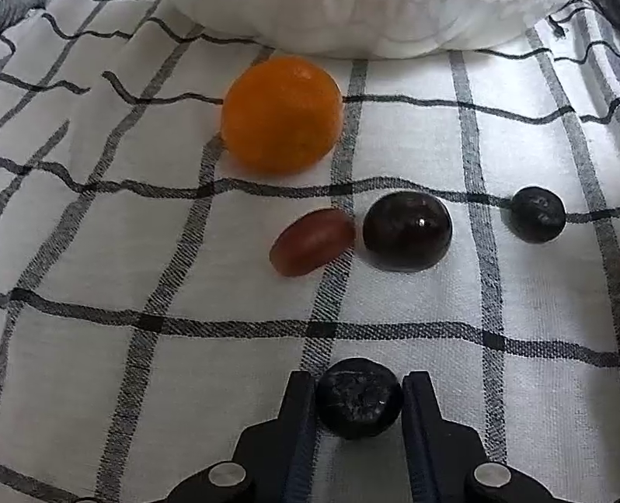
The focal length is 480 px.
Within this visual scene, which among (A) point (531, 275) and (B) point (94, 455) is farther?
(A) point (531, 275)

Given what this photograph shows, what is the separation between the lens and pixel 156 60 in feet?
0.778

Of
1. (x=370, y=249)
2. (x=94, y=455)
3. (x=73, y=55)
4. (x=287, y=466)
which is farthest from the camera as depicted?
(x=73, y=55)

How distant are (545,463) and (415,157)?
0.127 meters

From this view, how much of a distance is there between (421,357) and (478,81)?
16.0 cm

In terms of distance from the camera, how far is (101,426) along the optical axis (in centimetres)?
12.5

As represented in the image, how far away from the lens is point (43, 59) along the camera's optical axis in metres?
0.250

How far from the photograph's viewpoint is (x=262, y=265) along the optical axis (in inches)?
6.24

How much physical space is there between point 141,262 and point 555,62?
251 millimetres

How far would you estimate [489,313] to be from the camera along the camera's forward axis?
0.145m

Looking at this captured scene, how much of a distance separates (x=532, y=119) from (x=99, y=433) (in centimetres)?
22.3

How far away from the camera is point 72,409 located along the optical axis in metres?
0.127

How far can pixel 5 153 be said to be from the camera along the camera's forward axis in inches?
7.87

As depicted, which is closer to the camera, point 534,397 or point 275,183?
point 534,397

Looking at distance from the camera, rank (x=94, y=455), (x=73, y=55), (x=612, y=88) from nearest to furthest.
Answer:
(x=94, y=455) < (x=612, y=88) < (x=73, y=55)

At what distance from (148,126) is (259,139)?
0.236ft

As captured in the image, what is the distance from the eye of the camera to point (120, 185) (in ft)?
0.594

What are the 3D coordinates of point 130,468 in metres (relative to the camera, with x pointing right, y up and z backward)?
(-0.052, -0.060, -0.118)

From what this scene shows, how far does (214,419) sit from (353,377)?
42mm

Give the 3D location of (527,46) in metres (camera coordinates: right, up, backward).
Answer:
(0.128, 0.125, -0.248)

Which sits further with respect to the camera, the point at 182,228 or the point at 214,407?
the point at 182,228

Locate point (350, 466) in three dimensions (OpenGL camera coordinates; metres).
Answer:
(0.010, -0.058, -0.119)

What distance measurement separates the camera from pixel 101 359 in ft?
0.451
